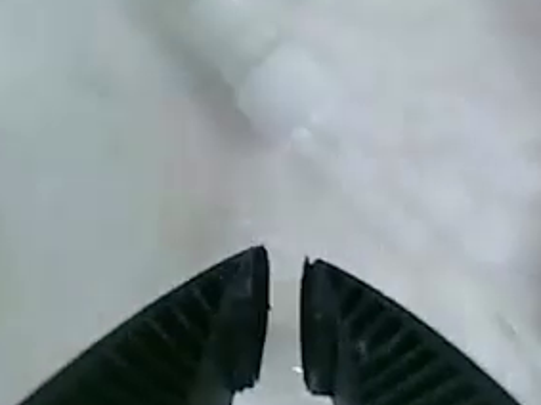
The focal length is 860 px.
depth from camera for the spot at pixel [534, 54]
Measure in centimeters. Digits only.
24.0
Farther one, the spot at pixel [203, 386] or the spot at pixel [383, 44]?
spot at pixel [383, 44]
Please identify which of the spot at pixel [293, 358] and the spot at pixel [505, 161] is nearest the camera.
spot at pixel [293, 358]
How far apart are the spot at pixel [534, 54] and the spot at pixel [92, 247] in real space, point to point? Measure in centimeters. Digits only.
13.4
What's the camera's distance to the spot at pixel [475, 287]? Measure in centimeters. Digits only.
21.2
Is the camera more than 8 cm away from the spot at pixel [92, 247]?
Yes.
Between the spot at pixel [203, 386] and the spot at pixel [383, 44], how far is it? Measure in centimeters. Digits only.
14.0
